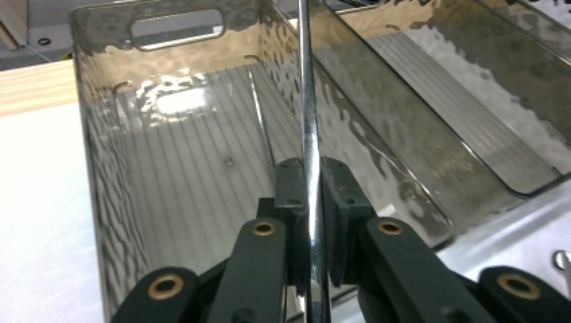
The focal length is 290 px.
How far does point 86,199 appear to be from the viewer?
0.211 meters

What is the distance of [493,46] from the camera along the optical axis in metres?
0.283

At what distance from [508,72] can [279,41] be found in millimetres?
220

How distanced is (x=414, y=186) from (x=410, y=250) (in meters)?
0.105

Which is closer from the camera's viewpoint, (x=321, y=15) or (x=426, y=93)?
(x=321, y=15)

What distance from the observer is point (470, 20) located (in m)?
0.294

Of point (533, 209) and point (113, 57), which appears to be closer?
point (533, 209)

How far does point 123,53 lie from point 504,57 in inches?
14.07

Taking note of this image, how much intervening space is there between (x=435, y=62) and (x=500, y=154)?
0.440 feet

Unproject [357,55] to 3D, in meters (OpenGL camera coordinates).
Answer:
(0.059, 0.087, -0.239)

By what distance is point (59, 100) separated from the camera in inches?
10.27

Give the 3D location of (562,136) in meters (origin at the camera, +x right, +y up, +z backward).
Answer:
(0.239, 0.022, -0.251)

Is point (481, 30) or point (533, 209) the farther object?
point (481, 30)

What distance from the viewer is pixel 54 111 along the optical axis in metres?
0.254

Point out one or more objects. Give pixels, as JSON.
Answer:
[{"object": "thin metal rod", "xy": [309, 101]}]

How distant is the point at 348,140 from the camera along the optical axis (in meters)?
0.203

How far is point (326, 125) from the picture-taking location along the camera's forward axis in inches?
8.82

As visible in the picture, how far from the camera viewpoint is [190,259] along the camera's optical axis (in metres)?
0.193
